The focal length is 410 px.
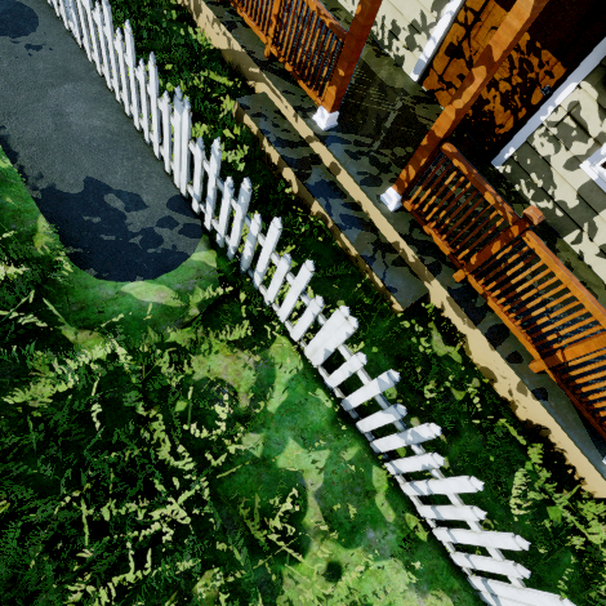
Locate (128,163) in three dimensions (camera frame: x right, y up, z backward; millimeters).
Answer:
(-1779, 1446, -4268)

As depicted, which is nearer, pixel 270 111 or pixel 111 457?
pixel 111 457

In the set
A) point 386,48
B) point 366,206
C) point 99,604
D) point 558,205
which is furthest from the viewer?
point 386,48

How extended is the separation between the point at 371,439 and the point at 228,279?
1969 mm

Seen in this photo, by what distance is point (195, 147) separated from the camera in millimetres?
3579

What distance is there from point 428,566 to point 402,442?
107 cm

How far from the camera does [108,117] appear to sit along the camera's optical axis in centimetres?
441

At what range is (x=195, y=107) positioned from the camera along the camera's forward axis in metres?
4.67

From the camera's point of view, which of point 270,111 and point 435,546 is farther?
point 270,111

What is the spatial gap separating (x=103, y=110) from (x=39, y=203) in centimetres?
132

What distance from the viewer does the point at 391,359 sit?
13.0 feet

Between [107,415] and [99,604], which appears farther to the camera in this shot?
[107,415]

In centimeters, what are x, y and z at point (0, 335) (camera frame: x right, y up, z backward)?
(-230, -24, -330)

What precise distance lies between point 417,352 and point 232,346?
176 cm

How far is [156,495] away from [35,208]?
2725 mm

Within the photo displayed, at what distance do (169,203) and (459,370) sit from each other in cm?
336

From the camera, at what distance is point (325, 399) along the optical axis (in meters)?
3.62

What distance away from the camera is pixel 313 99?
14.6ft

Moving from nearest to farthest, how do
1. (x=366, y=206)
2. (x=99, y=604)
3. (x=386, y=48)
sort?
(x=99, y=604) < (x=366, y=206) < (x=386, y=48)

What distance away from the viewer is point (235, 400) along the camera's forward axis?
351cm

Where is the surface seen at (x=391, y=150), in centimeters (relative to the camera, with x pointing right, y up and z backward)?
(103, 177, -463)

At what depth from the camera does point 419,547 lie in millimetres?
3314

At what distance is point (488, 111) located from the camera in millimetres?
4834
